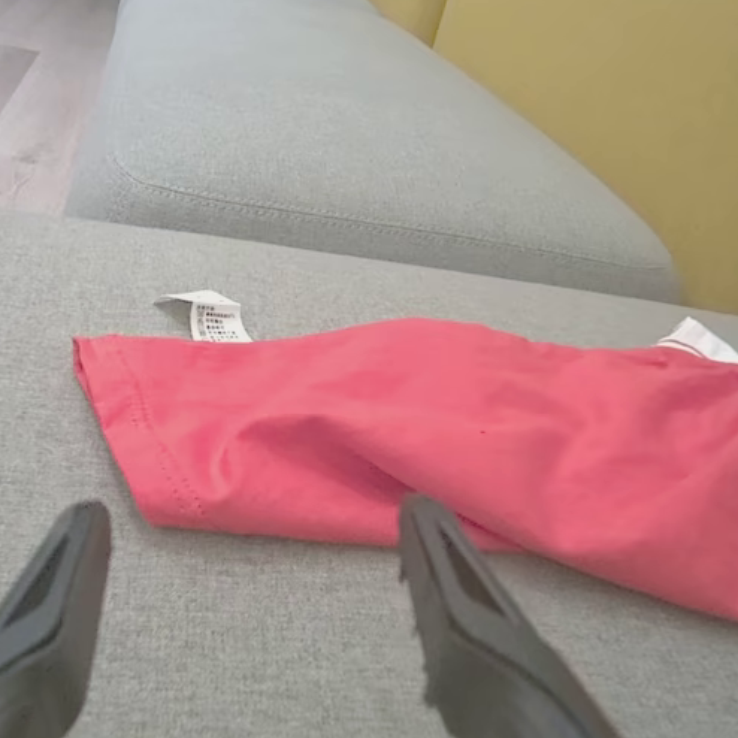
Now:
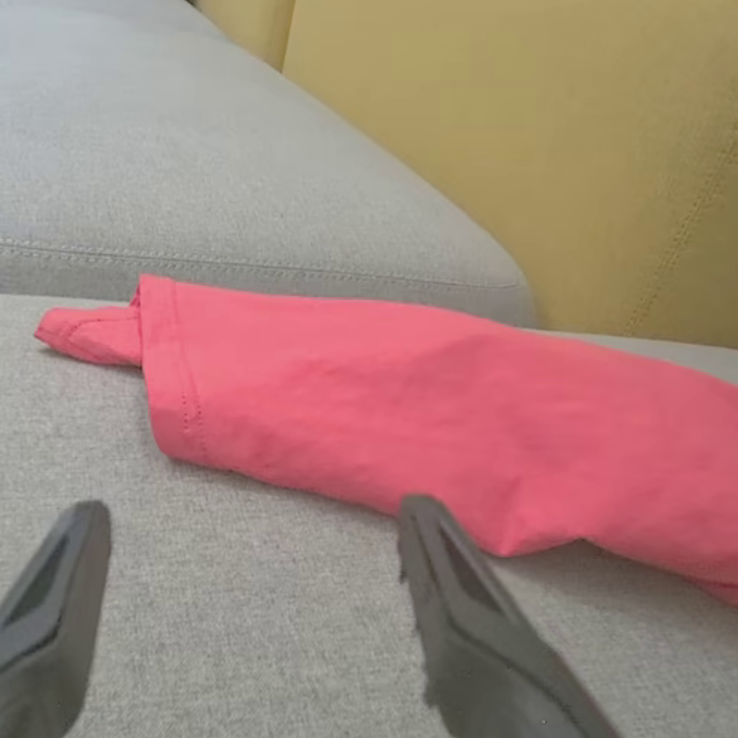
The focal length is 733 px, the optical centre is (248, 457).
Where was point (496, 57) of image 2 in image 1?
[664, 40]
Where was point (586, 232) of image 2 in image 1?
out of view
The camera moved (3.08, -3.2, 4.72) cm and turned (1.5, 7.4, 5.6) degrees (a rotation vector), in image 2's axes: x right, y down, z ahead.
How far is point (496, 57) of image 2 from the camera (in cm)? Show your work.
In image 1: (664, 40)
Lens distortion: too large to triangulate
Estimated depth ~ 80.4 cm
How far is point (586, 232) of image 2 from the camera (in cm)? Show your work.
In image 1: out of view, so can't triangulate
Estimated depth ~ 67.0 cm
